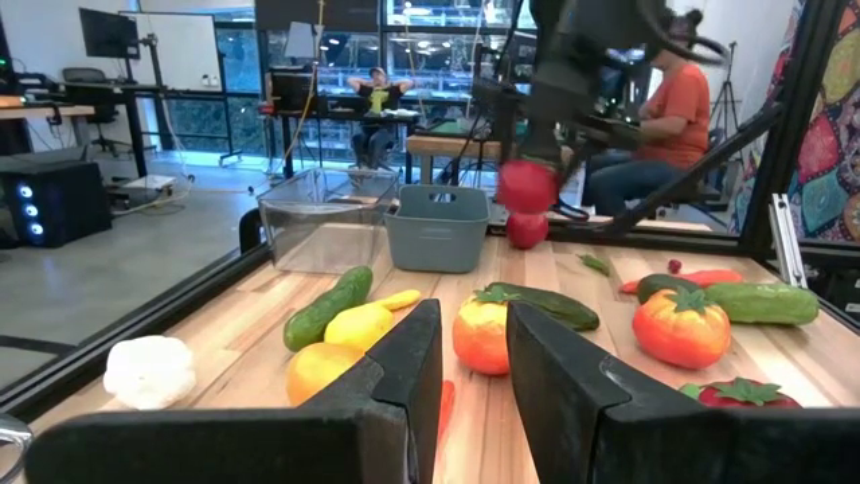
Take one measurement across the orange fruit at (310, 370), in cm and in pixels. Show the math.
True size ≈ 5.1 cm
Endpoints: (286, 388), (343, 346)
Size in pixels = √((343 − 286)² + (388 − 346)²) = 71 px
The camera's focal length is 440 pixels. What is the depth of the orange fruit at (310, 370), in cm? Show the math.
Distance from the camera = focal length × true size / size in pixels = 440 × 5.1 / 71 = 31.6 cm
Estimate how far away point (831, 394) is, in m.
0.378
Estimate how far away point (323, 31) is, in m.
4.036
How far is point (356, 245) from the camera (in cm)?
55.5
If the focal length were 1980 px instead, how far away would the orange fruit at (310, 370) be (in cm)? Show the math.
Distance from the camera = focal length × true size / size in pixels = 1980 × 5.1 / 71 = 142.2 cm
